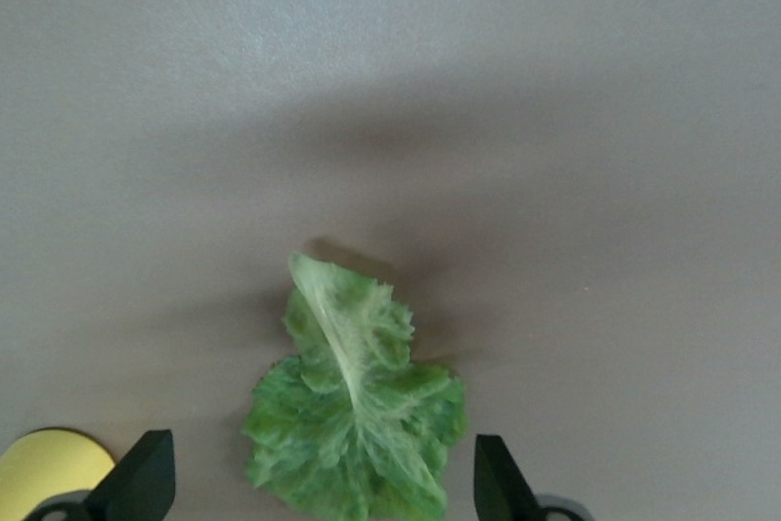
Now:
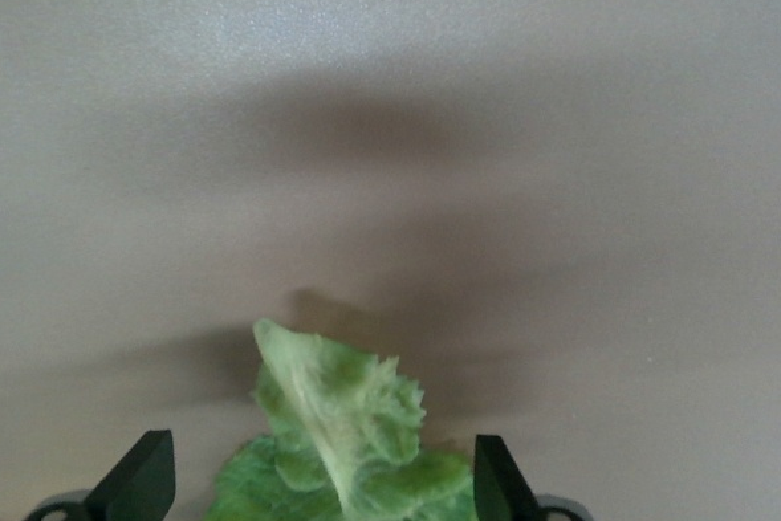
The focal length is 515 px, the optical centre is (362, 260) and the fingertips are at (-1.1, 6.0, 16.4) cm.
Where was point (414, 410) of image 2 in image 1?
[405, 326]
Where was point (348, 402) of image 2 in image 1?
[355, 316]
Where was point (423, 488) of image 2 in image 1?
[414, 387]
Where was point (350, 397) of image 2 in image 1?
[357, 311]
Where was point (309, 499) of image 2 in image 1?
[326, 405]
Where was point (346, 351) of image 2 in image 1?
[354, 276]
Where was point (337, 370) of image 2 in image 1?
[347, 290]
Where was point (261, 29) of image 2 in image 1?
[288, 45]
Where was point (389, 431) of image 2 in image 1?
[387, 344]
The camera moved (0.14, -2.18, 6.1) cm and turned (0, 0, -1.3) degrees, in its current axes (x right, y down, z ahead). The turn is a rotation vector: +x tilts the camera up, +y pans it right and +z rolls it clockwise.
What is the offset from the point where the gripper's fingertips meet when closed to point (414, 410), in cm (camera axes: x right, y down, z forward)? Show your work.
In image 1: (405, 326)
Lens distortion: small
Corrected for the turn = (405, 326) rotated by (0, 0, 1.3) degrees = (403, 327)
Parallax in y = 327 - 410 = -83 px
Pixels from centre = 327 - 260 = 67 px
Depth = (focal length * move down - pixels from centre * move ahead) / parallax = (515 * (-2.18) - 67 * 6.1) / (-83) = (-1122.7 - 408.7) / (-83) = -1531.4 / (-83) = 18.5 cm
Right of the camera = (x - centre x) * depth / focal length = (414 - 362) * 18.5 / 515 = 1.9 cm
Down from the camera = (y - centre y) * depth / focal length = (410 - 260) * 18.5 / 515 = 5.4 cm
From the fingertips = (right, down, depth) - fingertips = (1.9, 5.4, 18.5) - (-1.1, 6.0, 16.4) = (3.0, -0.6, 2.1) cm
Between the fingers? no
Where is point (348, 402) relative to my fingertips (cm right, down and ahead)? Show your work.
In image 1: (355, 316)
Lens distortion: small
Corrected for the turn = (355, 316) rotated by (0, 0, 1.3) degrees = (354, 316)
Parallax in y = 316 - 402 = -86 px
Pixels from centre = 316 - 260 = 56 px
Depth = (focal length * move down - pixels from centre * move ahead) / parallax = (515 * (-2.18) - 56 * 6.1) / (-86) = (-1122.7 - 341.6) / (-86) = -1464.3 / (-86) = 17.0 cm
Right of the camera = (x - centre x) * depth / focal length = (348 - 362) * 17.0 / 515 = -0.5 cm
Down from the camera = (y - centre y) * depth / focal length = (402 - 260) * 17.0 / 515 = 4.7 cm
From the fingertips = (right, down, depth) - fingertips = (-0.5, 4.7, 17.0) - (-1.1, 6.0, 16.4) = (0.6, -1.3, 0.6) cm
Between the fingers? maybe
